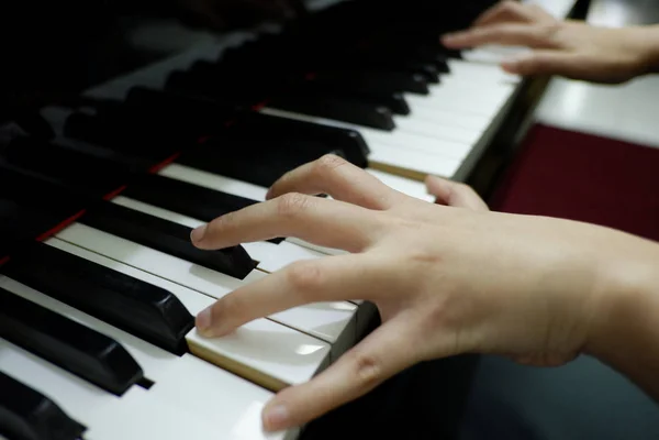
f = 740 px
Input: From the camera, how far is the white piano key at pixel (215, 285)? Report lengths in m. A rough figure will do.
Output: approximately 0.30m
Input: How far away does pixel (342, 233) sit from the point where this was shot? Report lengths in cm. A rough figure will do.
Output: approximately 28cm
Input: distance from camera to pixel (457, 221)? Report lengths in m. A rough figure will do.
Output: approximately 0.28m
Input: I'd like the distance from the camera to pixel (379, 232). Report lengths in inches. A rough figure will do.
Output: approximately 11in
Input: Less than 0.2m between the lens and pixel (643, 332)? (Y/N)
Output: N
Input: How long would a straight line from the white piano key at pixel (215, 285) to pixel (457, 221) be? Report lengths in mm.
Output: approximately 98mm
